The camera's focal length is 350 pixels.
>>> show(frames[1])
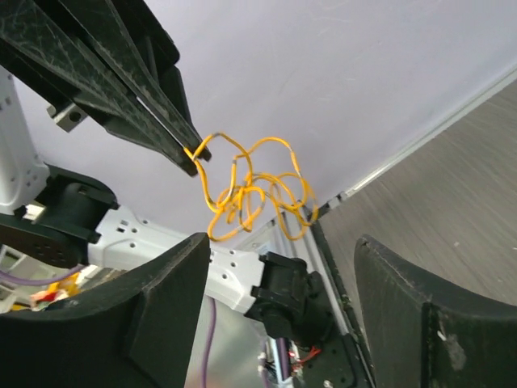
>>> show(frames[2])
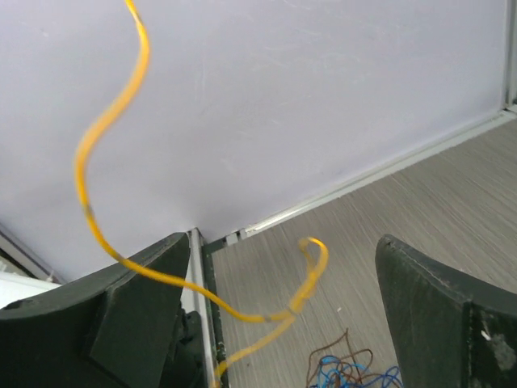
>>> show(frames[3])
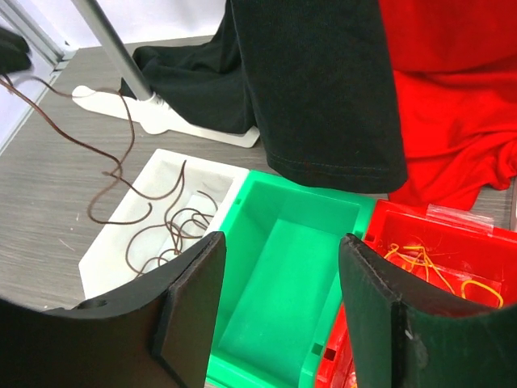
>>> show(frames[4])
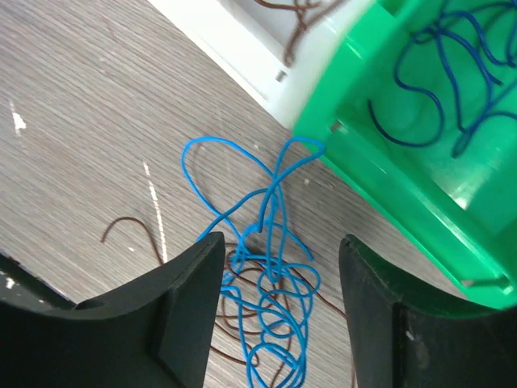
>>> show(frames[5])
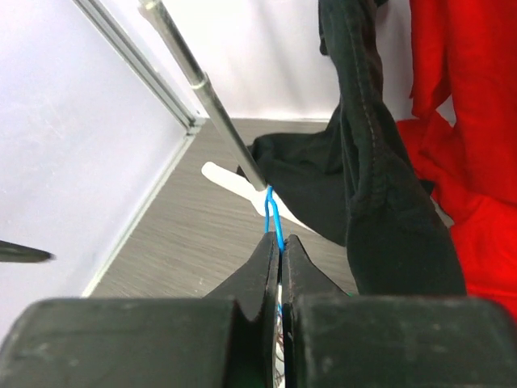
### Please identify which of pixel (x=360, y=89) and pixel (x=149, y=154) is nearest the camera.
Pixel (x=360, y=89)

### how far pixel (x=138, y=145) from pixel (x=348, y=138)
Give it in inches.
Approximately 30.7 inches

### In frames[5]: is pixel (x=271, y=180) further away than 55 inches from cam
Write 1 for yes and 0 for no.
0

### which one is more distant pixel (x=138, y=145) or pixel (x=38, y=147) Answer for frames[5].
Pixel (x=138, y=145)

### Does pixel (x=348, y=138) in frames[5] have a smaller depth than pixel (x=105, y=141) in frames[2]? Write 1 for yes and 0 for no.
1

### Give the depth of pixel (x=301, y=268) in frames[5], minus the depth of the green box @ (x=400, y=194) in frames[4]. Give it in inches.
-1.6 inches

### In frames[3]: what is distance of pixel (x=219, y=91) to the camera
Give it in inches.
Approximately 17.3 inches

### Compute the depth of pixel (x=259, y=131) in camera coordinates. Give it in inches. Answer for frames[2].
Approximately 25.4 inches

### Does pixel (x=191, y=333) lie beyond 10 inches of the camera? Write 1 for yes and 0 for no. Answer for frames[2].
1

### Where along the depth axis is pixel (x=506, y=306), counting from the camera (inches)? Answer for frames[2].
Approximately 2.6 inches

